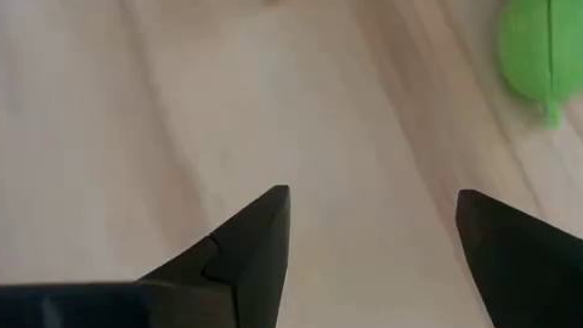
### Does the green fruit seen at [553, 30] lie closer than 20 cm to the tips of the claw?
yes

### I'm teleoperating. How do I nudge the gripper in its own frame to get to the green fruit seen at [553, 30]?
right by 9.2 cm, then up by 3.9 cm, then forward by 9.2 cm

